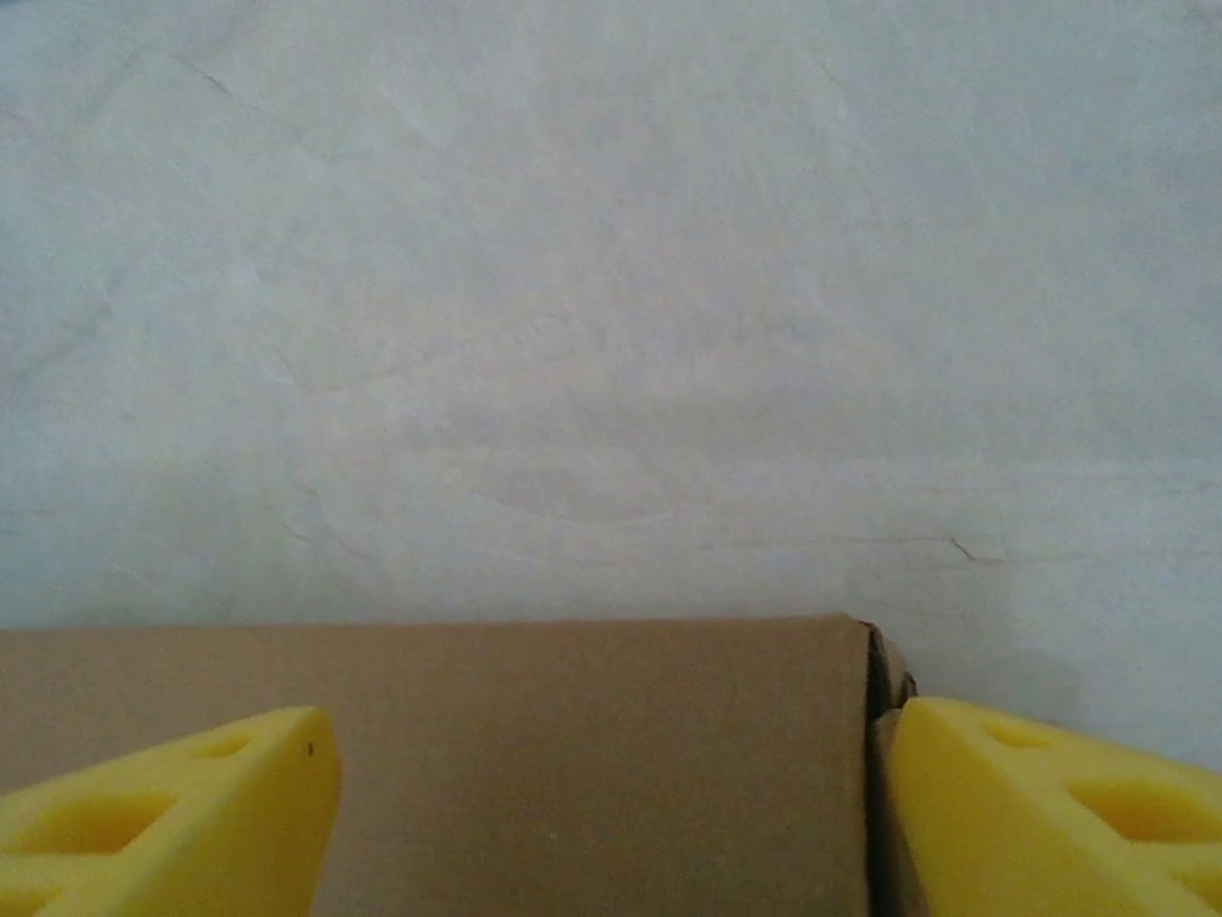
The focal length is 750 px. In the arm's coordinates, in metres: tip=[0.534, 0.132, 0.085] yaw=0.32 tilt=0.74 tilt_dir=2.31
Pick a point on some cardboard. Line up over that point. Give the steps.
Cardboard: pixel (617, 765)
Going straight down, the gripper lands at: (670, 718)
Gap right in the image: about -0.008 m
Gap up in the image: about -0.007 m
Image right, in the arm's axes = (cos(yaw), sin(yaw)) = (cos(0.32), sin(0.32)) = (0.949, 0.315)
Image up, in the arm's axes = (-sin(yaw), cos(yaw)) = (-0.315, 0.949)
Move = gap right * image right + gap up * image up = -0.008 * (0.949, 0.315) + (-0.007) * (-0.315, 0.949) = (-0.005, -0.009) m
Target = tip + move = (0.534, 0.132) + (-0.005, -0.009) = (0.529, 0.123) m
Length of the move = sqrt((-0.005)^2 + (-0.009)^2) = 0.010 m
Lined up to begin with (within 0.02 m)? 0.010 < 0.02, so yes
